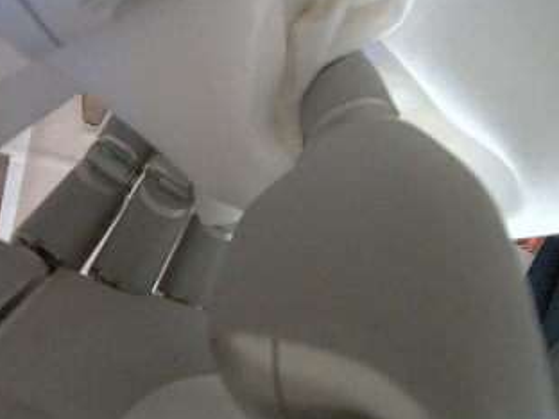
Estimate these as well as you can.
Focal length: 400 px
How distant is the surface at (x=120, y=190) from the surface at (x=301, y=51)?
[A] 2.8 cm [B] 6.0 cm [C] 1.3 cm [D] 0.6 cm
B
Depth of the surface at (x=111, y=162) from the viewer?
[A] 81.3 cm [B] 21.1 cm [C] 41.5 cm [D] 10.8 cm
D
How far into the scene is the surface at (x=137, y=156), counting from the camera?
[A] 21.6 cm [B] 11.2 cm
B
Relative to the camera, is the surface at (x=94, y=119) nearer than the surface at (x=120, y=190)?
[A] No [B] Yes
A
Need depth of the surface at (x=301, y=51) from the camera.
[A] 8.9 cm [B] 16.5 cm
A
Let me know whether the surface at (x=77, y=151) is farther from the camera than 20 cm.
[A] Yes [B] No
A
